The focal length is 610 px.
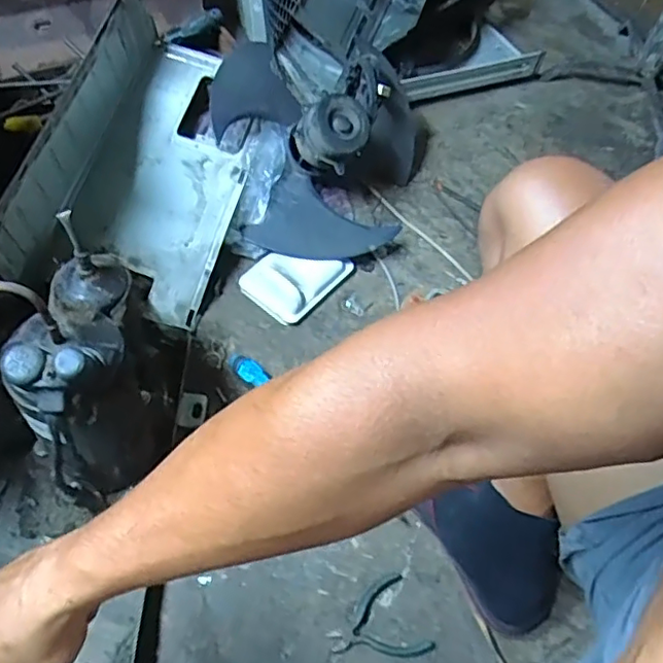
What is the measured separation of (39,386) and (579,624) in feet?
2.187

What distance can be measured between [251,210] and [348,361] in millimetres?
750

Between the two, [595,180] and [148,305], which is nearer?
[595,180]

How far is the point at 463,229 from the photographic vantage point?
1.107m

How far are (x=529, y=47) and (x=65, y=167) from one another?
1.138m

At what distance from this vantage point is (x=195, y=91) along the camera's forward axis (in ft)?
3.307

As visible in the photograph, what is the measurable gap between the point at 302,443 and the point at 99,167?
76.9 centimetres

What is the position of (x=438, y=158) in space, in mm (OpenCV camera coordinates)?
(205, -341, 1196)

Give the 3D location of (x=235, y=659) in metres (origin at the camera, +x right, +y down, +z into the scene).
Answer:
(-0.110, 0.366, 0.698)

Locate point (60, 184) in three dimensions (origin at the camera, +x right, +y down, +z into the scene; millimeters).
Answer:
(-385, -208, 830)

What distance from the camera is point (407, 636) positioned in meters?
0.735

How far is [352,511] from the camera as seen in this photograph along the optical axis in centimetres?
29.4

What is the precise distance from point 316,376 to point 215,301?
2.284 feet

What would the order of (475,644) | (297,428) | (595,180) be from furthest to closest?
(475,644) > (595,180) > (297,428)

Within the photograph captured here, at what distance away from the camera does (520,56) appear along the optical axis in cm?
136.2

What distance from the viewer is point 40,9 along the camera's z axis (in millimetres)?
986

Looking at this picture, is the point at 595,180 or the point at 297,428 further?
the point at 595,180

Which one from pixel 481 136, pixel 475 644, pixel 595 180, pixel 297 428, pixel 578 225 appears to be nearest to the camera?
pixel 578 225

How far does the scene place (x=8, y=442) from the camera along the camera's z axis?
0.765 m

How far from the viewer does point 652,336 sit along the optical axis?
21.2 cm

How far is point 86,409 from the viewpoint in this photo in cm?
54.1

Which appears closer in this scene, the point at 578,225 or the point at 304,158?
the point at 578,225

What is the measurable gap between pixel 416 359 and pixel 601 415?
72 mm
